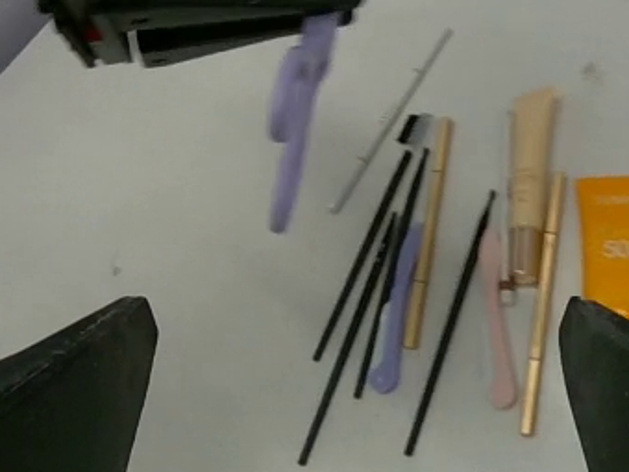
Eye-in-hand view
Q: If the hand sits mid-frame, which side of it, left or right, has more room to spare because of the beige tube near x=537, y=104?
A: left
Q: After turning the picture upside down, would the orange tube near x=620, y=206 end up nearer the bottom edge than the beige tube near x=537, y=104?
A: no
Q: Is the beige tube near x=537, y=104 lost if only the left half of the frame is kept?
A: yes
